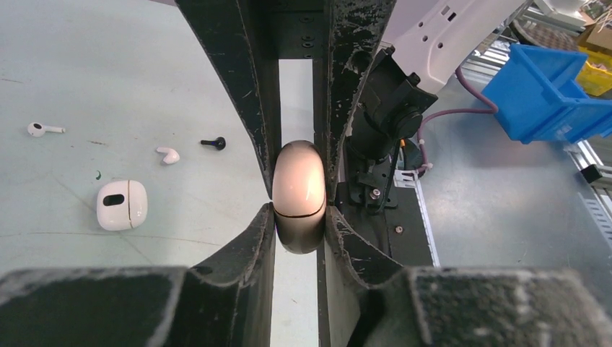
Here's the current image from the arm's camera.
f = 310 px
Point column 406, row 182 is how far from the camera? Use a full sentence.
In camera coordinates, point column 406, row 182 has a depth of 0.454 meters.
Is point column 237, row 160 in excess of 0.9 meters from the lens? Return a boolean.
false
Find the depth of point column 555, row 139. Use a full sentence.
The camera is separated from point column 555, row 139 by 0.609 meters.
Please report the distance between the lens and point column 545, row 144. Use a full sentence.
Looking through the camera, point column 545, row 144 is about 0.615 meters away.
Does the gap between the lens and point column 335, row 165 exceed 0.1 meters? Return a boolean.
true
Range to point column 326, row 103? Use a full sentence.
In camera coordinates, point column 326, row 103 has a depth of 0.127 meters.
Where along the depth axis is point column 330, row 147, counting from the camera? Use a full sentence.
Judging by eye, point column 330, row 147 is 0.141 meters from the camera.
